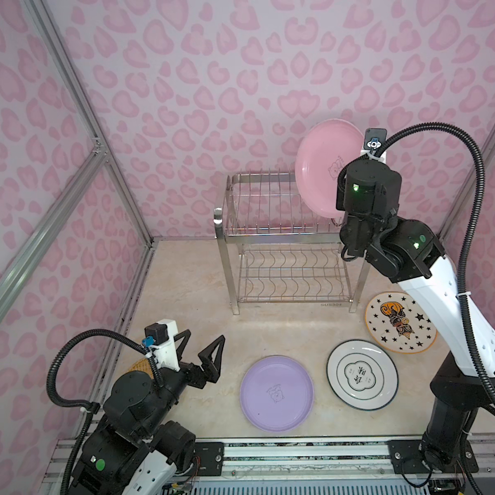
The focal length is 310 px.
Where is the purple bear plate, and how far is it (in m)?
(277, 392), 0.847 m
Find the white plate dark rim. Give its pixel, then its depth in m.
(360, 373), 0.882 m
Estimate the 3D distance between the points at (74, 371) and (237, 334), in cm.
45.4
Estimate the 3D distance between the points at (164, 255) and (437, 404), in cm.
100.3
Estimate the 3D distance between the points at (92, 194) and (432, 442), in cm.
109.3
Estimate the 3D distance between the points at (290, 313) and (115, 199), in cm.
70.5
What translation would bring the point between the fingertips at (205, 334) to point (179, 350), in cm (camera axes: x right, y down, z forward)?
-5.7, 3.4, 0.2
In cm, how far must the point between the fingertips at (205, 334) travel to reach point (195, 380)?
10.8
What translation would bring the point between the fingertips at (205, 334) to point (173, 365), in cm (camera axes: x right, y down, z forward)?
-3.5, 3.3, -10.0
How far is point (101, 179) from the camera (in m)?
0.97
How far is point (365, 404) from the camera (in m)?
0.81
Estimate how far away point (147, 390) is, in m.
0.46
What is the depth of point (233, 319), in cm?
99.9
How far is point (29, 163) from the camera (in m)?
0.71
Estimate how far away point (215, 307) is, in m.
1.02
